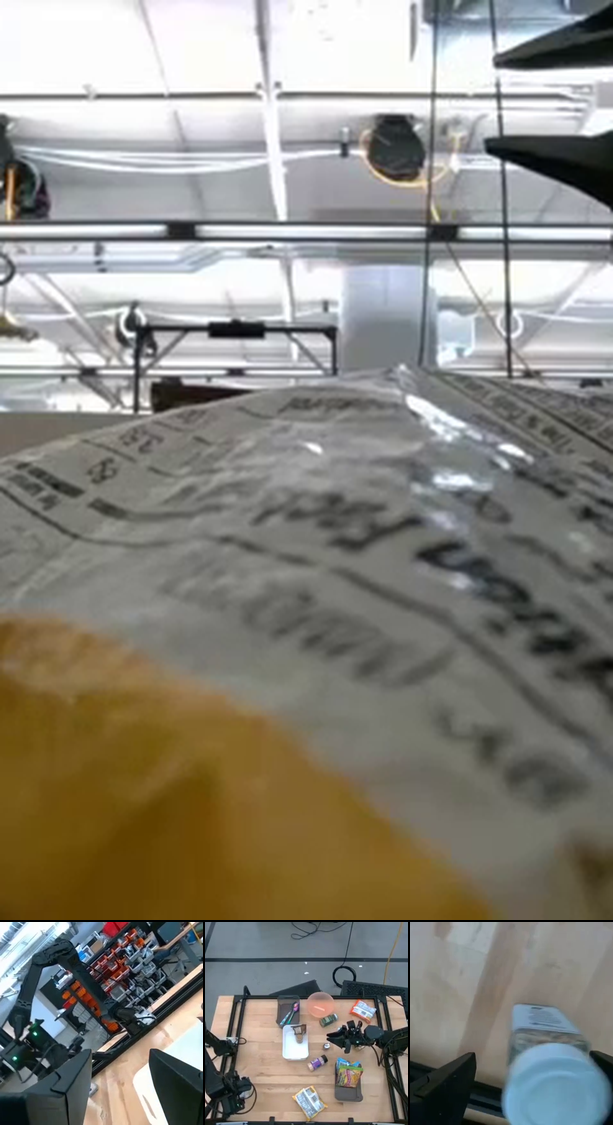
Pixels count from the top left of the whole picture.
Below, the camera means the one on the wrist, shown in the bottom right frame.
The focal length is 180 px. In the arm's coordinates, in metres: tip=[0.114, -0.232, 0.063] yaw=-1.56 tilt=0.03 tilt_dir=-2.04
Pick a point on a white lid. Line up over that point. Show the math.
White lid: pixel (554, 1080)
Spot straight below the gripper: (530, 1057)
Gap right in the picture: about 0.004 m
Gap up in the picture: about 0.015 m (measured parallel to the ground, though from here the point appears below the landing spot)
Picture right, in the arm's axes = (cos(yaw), sin(yaw)) = (cos(-1.56), sin(-1.56)) = (0.011, -1.000)
Picture up, in the arm's axes = (-sin(yaw), cos(yaw)) = (1.000, 0.011)
Move = gap right * picture right + gap up * picture up = 0.004 * (0.011, -1.000) + 0.015 * (1.000, 0.011) = (0.015, -0.004) m
Target = tip + move = (0.114, -0.232) + (0.015, -0.004) = (0.129, -0.236) m
Length of the move = sqrt(0.015^2 + (-0.004)^2) = 0.016 m
Lined up before moving (within 0.02 m)? 0.016 < 0.02, so yes
